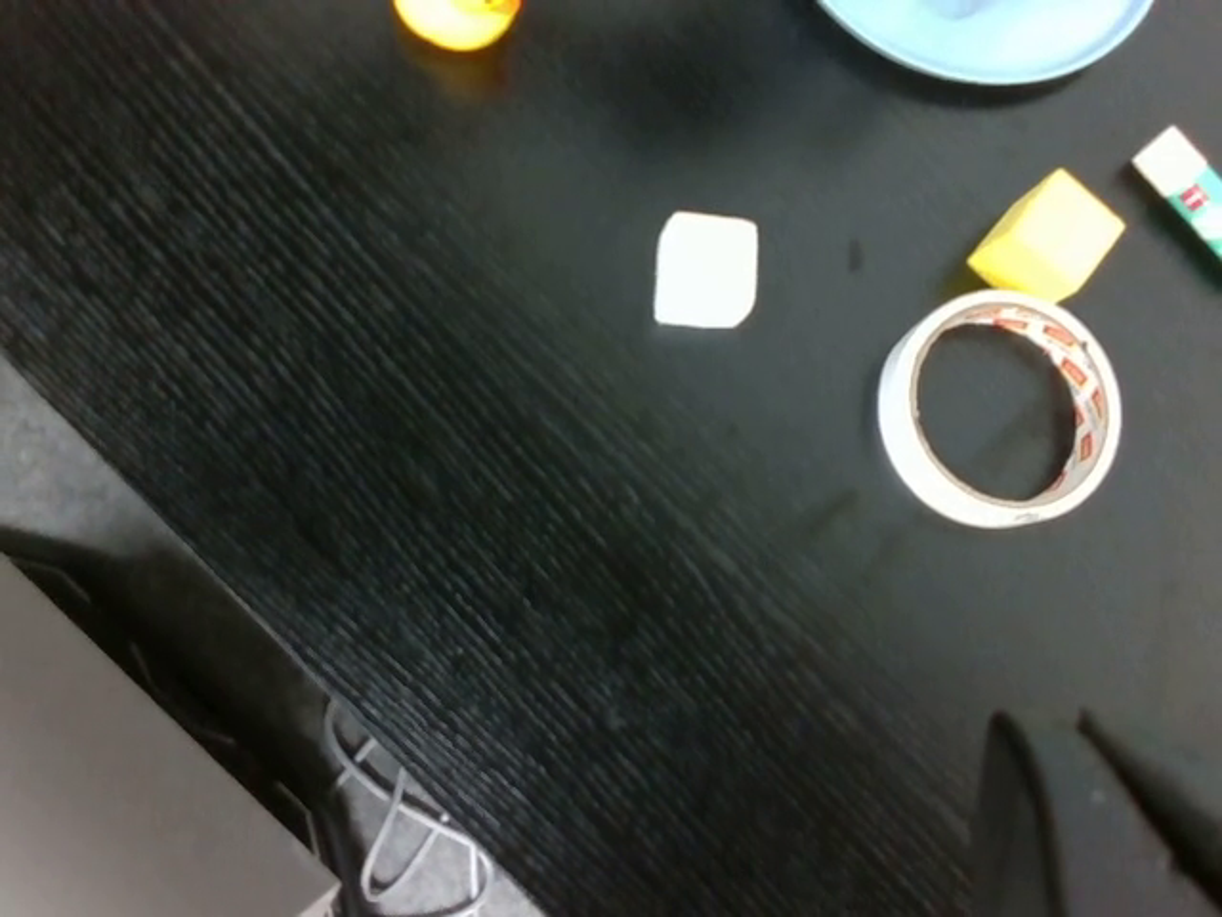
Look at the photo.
### Not the length, the width: how wide is the tape roll? Use centimetres.
~9.5 cm

